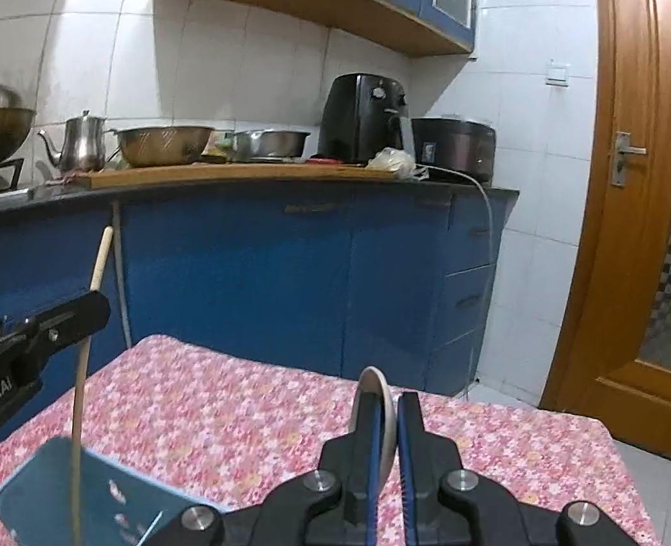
<question>Let me check the distance from the spot at pixel (489, 148) to the spot at pixel (566, 259). In m, please.</question>
<answer>0.470 m</answer>
<question>Let me check the distance from the spot at pixel (112, 220) to the spot at pixel (377, 119). In m, please.</question>
<answer>0.776 m</answer>
<question>Let me check the distance from the spot at pixel (268, 125) to the spot at pixel (137, 367). In m, please.</question>
<answer>0.961 m</answer>
<question>Is the spot at pixel (137, 367) set back farther from the camera than the spot at pixel (377, 119)?</question>
<answer>no</answer>
